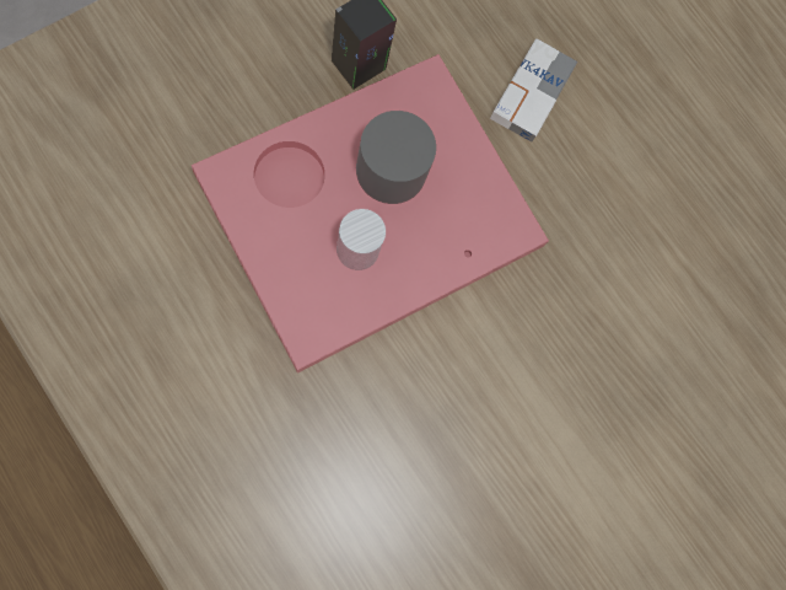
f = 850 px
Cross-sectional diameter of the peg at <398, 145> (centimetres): 4 cm
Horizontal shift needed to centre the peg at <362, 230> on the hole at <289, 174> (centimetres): 6 cm
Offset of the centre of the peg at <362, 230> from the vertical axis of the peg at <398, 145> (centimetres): 5 cm
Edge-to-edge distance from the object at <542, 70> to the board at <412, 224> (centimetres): 1 cm
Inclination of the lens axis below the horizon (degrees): 75 degrees
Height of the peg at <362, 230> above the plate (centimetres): 3 cm
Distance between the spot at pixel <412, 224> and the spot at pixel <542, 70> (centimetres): 12 cm
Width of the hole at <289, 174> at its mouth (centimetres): 4 cm
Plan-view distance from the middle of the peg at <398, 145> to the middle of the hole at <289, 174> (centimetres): 5 cm
